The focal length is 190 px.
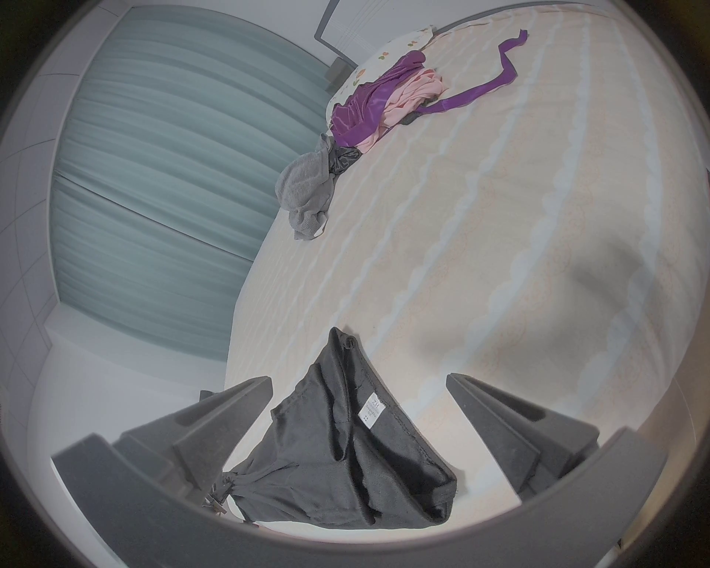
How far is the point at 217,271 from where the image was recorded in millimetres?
1533

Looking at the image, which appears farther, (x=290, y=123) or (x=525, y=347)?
(x=290, y=123)

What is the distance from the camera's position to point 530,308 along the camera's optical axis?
0.095 meters

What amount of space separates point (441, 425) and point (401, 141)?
0.389 m

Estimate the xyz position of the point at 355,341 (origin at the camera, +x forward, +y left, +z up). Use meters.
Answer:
(0.210, -0.001, -0.064)

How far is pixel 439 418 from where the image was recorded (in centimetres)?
11.6

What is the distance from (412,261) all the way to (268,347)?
0.412 m

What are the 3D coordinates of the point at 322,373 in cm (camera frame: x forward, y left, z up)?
(22.1, 3.9, -10.9)

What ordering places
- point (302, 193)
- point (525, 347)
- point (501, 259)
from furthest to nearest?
point (302, 193) > point (501, 259) > point (525, 347)

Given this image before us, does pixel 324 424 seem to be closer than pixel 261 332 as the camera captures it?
Yes

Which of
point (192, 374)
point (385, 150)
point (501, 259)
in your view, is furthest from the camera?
point (192, 374)

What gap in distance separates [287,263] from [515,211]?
1.708ft

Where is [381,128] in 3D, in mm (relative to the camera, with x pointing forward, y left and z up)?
(342, -59, 336)

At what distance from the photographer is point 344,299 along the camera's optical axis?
25.7 centimetres

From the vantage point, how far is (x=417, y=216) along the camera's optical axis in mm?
202

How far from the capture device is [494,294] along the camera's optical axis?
0.385ft

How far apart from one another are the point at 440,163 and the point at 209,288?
2059 millimetres

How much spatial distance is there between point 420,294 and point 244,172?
5.287ft

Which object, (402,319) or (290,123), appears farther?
(290,123)

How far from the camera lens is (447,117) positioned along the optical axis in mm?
209

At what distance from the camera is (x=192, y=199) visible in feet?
3.744

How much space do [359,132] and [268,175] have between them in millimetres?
1268

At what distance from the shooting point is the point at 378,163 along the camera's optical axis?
31.4 cm
